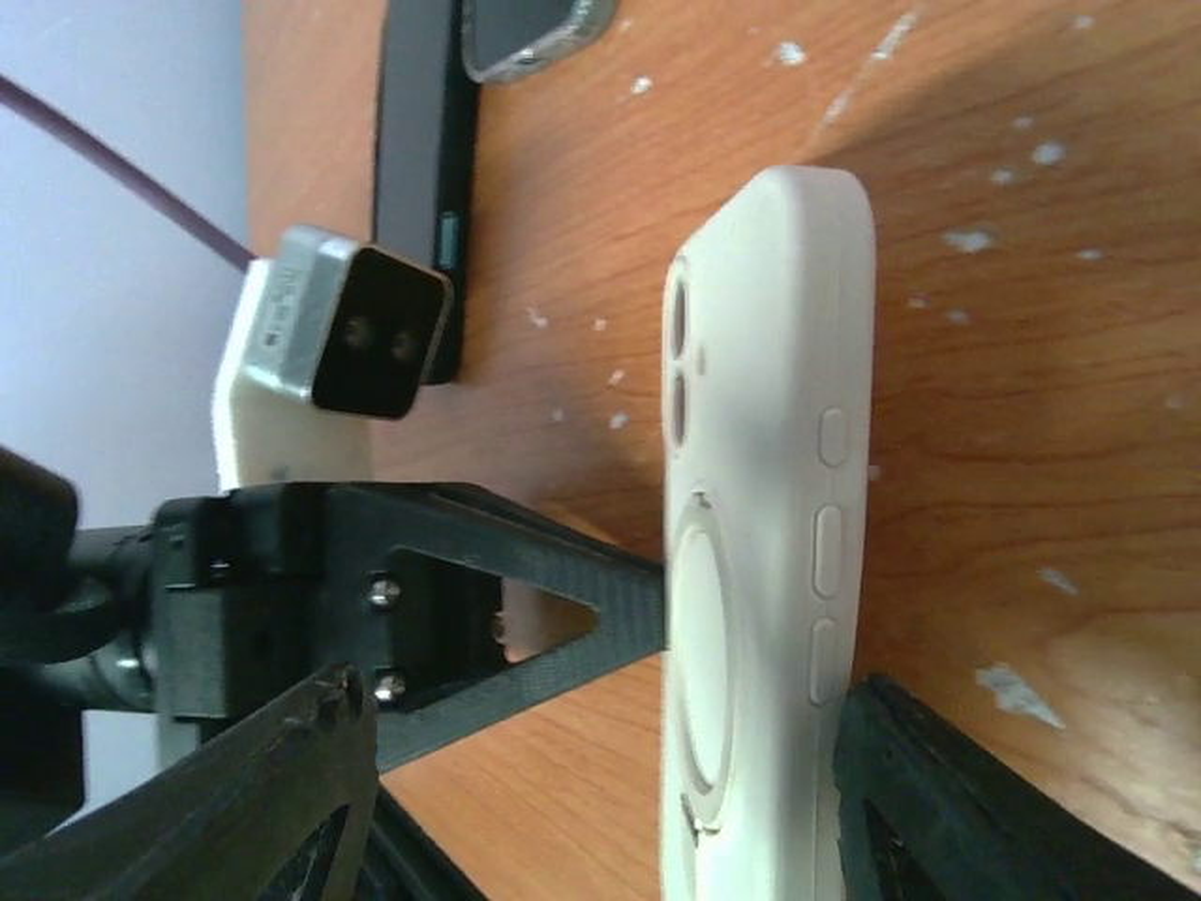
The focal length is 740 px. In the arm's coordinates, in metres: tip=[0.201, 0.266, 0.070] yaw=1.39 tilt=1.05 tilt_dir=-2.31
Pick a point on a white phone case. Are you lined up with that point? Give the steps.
White phone case: at (770, 295)
Spot straight below the gripper: (728, 669)
Error right in the image ~ 0.015 m
Error up in the image ~ 0.052 m
Image right, in the arm's axes = (cos(yaw), sin(yaw)) = (cos(1.39), sin(1.39)) = (0.180, 0.984)
Image up, in the arm's axes = (-sin(yaw), cos(yaw)) = (-0.984, 0.180)
Move = error right * image right + error up * image up = 0.015 * (0.180, 0.984) + 0.052 * (-0.984, 0.180) = (-0.048, 0.024) m
Goal = tip + move = (0.201, 0.266) + (-0.048, 0.024) = (0.153, 0.290) m
Distance to move = sqrt((-0.048)**2 + 0.024**2) = 0.054 m
Lined up (within 0.02 m)? 0.054 >= 0.02, so no
